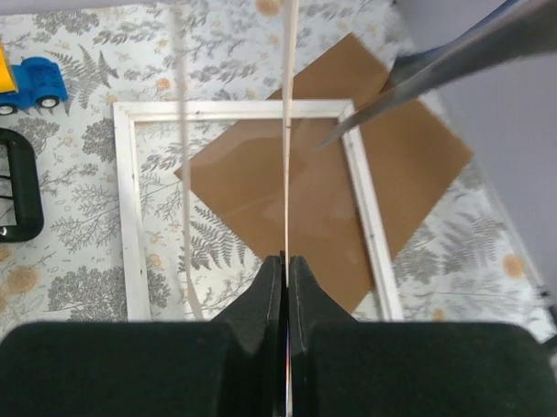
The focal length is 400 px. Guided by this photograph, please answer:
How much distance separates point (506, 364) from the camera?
3.1 centimetres

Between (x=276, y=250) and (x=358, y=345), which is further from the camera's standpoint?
(x=276, y=250)

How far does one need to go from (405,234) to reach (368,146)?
0.150 meters

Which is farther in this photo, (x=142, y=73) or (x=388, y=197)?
(x=388, y=197)

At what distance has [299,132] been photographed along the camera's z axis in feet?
1.961

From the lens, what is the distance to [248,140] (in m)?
0.574

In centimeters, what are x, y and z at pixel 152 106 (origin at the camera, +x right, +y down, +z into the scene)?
(-16.4, -13.4, 52.4)

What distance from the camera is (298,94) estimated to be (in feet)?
2.035

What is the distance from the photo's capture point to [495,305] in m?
0.602

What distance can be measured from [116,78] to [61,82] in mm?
69

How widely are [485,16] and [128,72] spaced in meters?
0.576

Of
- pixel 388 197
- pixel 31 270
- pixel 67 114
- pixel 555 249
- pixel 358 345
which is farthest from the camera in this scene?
pixel 555 249

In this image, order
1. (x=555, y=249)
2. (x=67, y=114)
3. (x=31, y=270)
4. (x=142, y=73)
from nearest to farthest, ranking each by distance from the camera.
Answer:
(x=31, y=270)
(x=67, y=114)
(x=142, y=73)
(x=555, y=249)

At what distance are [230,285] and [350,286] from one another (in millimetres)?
167

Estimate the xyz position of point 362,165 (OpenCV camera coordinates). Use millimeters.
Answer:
(127, -66, 596)

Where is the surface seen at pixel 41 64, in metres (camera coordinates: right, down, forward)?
(-0.295, -0.180, 0.501)

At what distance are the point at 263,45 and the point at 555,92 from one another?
1.499 ft

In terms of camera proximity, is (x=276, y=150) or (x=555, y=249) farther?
(x=555, y=249)

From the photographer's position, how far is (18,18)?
1.779 feet

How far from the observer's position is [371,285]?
55.4 cm

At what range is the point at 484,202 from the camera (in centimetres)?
65.6

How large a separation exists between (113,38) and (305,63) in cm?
28.9

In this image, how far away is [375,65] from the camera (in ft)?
2.230
